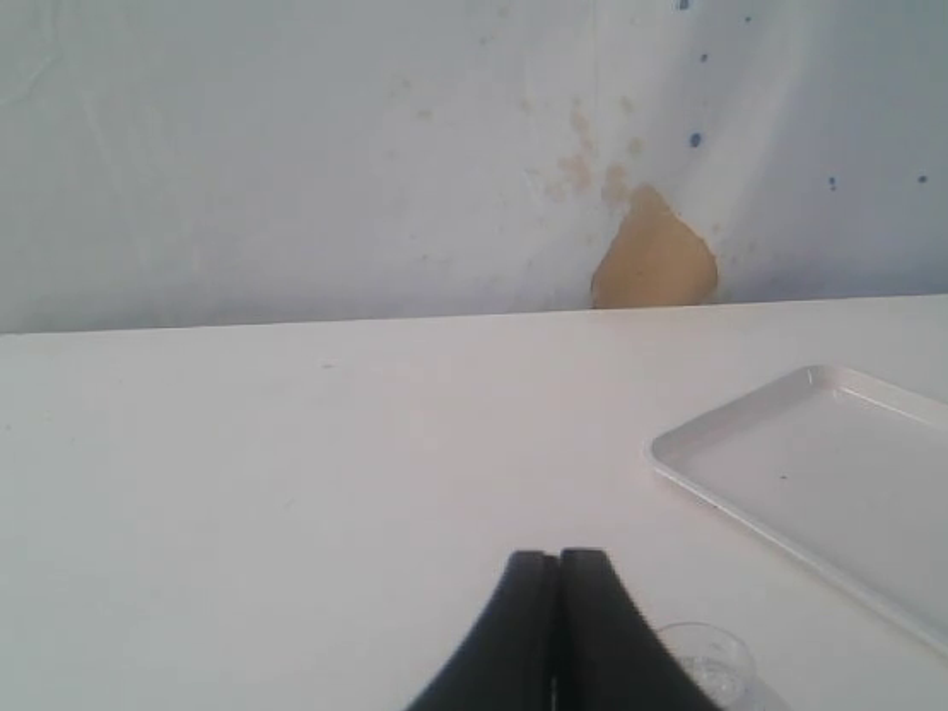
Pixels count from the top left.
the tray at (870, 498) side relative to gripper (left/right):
Right
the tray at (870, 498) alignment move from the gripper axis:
Right by 17 cm, then down by 15 cm
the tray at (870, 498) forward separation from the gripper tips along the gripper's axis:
30 cm
